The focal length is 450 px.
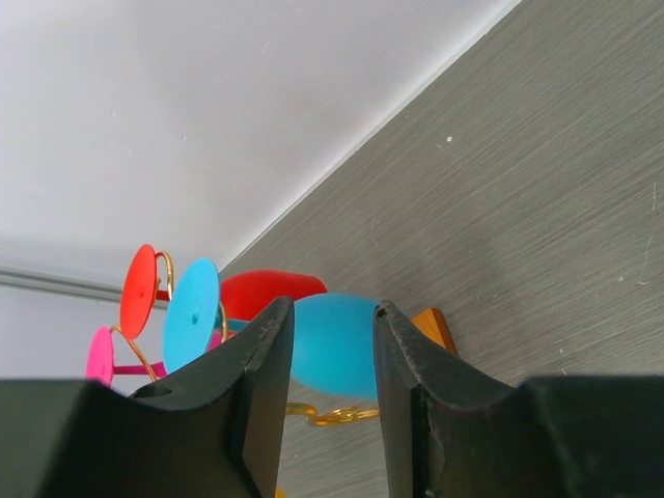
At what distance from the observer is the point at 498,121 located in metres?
0.547

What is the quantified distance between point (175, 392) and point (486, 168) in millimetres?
533

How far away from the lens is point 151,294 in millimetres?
325

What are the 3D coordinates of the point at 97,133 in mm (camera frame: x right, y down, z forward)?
(-341, -168, 654)

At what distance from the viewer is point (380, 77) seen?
658 mm

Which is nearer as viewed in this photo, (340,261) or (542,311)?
(542,311)

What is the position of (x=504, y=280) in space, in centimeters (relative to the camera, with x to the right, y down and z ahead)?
(19.1, 3.5, 49.3)

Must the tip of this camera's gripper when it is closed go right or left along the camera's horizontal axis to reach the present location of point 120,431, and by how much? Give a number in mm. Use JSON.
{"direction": "left", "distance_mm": 18}

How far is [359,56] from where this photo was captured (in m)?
0.624

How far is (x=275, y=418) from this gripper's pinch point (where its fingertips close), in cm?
4.9

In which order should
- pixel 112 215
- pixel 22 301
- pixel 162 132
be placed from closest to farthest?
pixel 162 132
pixel 112 215
pixel 22 301

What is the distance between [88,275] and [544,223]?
88.0 centimetres

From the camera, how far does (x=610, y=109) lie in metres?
0.449

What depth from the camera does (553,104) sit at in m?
0.497

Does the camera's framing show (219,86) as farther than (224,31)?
Yes

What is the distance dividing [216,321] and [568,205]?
1.245 ft

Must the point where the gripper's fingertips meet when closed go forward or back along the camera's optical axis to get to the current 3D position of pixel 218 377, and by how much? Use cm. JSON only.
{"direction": "back", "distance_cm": 6.8}

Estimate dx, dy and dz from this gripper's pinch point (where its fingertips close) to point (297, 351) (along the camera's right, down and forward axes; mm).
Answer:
(-23, 50, 157)

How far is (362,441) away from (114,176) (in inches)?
22.03

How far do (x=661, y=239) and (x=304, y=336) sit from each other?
1.081 ft

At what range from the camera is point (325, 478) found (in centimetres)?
62.3

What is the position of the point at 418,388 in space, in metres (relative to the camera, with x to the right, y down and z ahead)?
(0.014, 0.023, 0.074)

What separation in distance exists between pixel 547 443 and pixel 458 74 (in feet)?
2.142

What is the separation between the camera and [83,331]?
3.052 feet

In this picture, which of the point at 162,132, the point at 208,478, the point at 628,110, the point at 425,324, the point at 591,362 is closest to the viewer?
the point at 208,478

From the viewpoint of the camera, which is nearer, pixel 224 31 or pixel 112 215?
pixel 224 31

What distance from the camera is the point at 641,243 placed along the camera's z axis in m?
0.401
